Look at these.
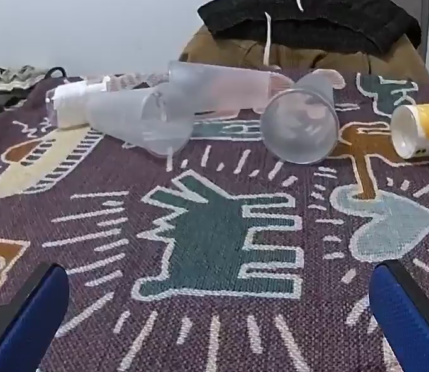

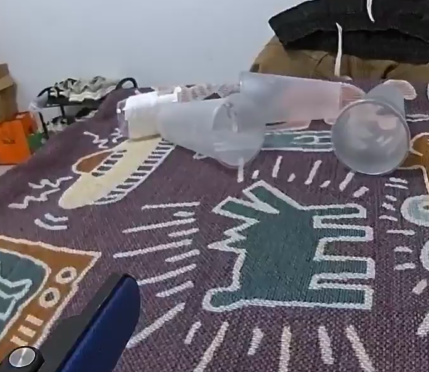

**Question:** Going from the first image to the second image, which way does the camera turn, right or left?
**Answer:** left

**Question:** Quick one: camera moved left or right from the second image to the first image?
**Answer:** right

